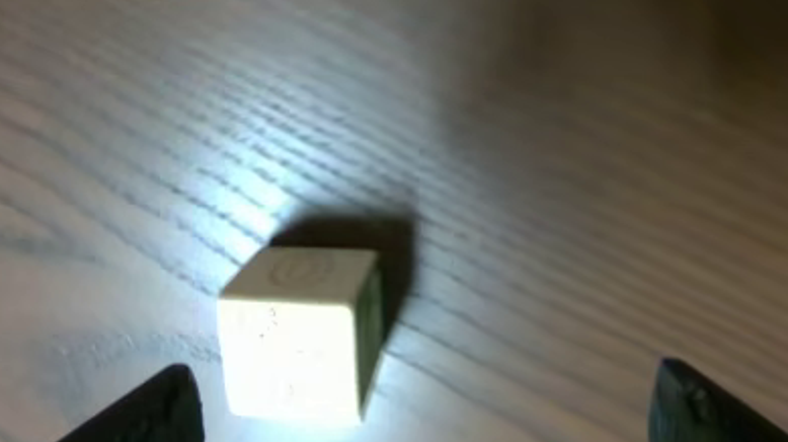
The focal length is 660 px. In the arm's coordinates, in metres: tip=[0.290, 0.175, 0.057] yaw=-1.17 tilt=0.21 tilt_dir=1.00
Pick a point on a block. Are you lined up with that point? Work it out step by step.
Block: pixel (300, 305)
Going straight down, the gripper lands at: (448, 250)
Gap right in the picture ≈ -0.028 m
Gap up in the picture ≈ -0.003 m
Picture right, in the arm's axes = (cos(yaw), sin(yaw)) = (cos(-1.17), sin(-1.17)) = (0.390, -0.921)
Picture up, in the arm's axes = (-sin(yaw), cos(yaw)) = (0.921, 0.390)
Move = gap right × picture right + gap up × picture up = -0.028 × (0.390, -0.921) + (-0.003) × (0.921, 0.390) = (-0.014, 0.025) m
Target = tip + move = (0.290, 0.175) + (-0.014, 0.025) = (0.276, 0.200) m
Distance to move = √((-0.014)² + 0.025²) = 0.029 m
Lined up (within 0.02 m)? 0.029 ≥ 0.02, so no
